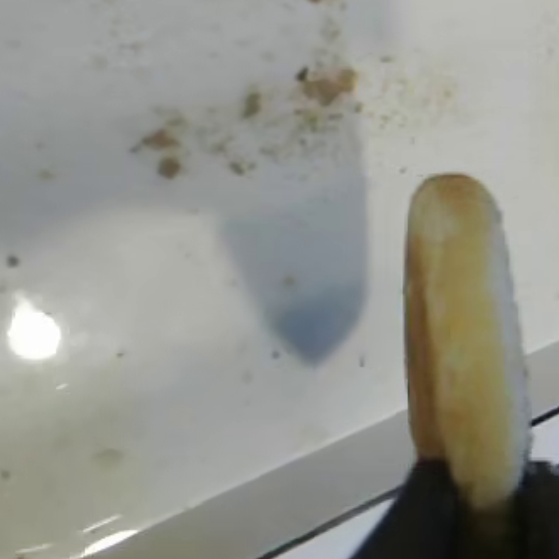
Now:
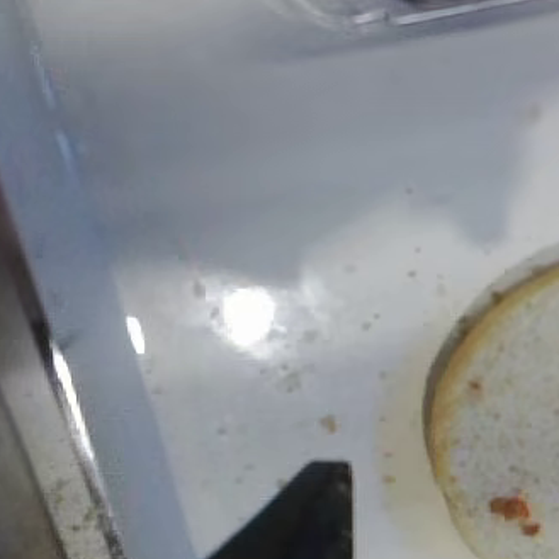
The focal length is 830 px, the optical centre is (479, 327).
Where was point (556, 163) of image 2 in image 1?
out of view
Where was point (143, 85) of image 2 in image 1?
out of view
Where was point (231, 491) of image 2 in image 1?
out of view
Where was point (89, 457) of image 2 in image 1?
out of view
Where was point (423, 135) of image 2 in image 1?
out of view
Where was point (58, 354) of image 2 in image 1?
out of view
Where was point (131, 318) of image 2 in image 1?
out of view
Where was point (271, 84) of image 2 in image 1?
out of view
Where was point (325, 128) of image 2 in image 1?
out of view
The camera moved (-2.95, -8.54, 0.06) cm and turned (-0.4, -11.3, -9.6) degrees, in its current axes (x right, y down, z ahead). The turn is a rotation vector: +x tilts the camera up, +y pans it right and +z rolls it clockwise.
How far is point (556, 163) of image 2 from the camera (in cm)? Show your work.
In image 1: out of view, so can't triangulate
Depth by eye ~ 18.7 cm
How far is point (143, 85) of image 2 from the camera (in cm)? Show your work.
In image 1: out of view, so can't triangulate
Depth by eye ~ 15.8 cm
